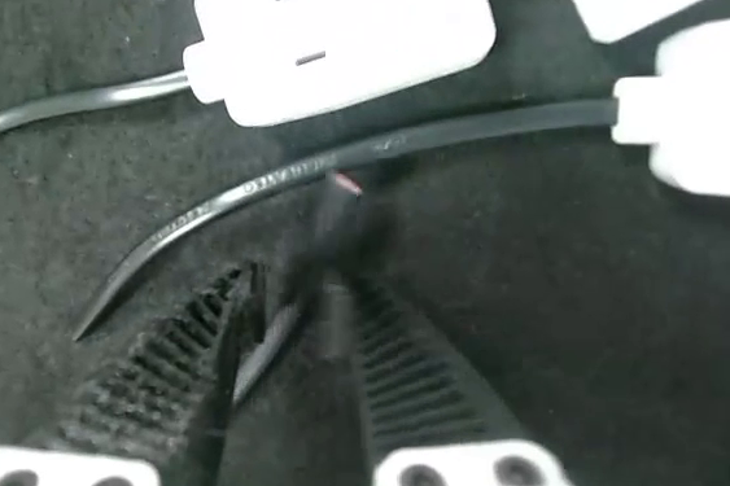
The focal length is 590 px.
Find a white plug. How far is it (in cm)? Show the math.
Position in the image: (677, 132)
Endpoints: (671, 36), (671, 184)
Apparent size = 184 - 36 = 148 px
Actual size ≈ 2.6 cm
Depth = focal length * actual size / apparent size = 590 * 2.6 / 148 = 10.4 cm
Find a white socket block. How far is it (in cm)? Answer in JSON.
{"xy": [340, 16], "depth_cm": 9.7}
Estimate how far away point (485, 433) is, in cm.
8.2
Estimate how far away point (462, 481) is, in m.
0.074
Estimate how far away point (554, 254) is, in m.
0.116
